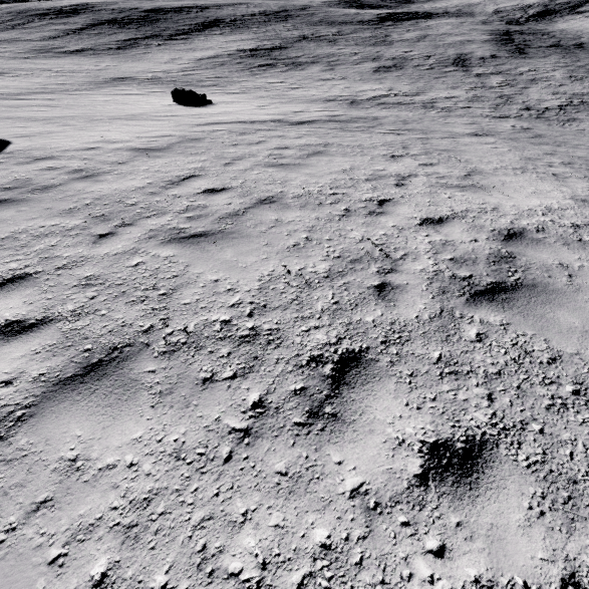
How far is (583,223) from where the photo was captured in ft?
18.6

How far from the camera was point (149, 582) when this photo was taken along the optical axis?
1.70 metres

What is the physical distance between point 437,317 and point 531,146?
1263cm

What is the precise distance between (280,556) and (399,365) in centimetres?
178

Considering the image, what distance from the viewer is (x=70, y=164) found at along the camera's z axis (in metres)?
7.50

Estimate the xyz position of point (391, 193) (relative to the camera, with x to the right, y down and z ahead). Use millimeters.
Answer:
(1977, -2064, 6603)

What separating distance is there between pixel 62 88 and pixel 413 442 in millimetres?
30442

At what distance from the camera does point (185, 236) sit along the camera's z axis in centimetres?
481

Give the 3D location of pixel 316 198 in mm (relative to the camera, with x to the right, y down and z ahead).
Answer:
(417, -1841, 6158)

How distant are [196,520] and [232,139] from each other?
10615 mm

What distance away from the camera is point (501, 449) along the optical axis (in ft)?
7.89

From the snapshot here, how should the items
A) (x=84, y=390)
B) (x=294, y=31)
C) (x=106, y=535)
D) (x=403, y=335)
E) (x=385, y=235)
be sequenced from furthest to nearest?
(x=294, y=31), (x=385, y=235), (x=403, y=335), (x=84, y=390), (x=106, y=535)

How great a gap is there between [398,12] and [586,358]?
74294mm

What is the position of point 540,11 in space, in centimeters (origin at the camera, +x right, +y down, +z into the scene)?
(3863, -4452, 5168)

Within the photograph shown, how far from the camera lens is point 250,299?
3.66m

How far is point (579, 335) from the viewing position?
134 inches

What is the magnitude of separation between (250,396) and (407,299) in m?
2.17

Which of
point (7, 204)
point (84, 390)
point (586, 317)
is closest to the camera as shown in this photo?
point (84, 390)

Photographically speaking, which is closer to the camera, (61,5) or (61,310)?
(61,310)

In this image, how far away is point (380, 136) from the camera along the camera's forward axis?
11.9 meters

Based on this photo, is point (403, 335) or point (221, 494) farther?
point (403, 335)

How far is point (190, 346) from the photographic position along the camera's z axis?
3061 mm

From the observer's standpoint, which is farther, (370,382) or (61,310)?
(61,310)
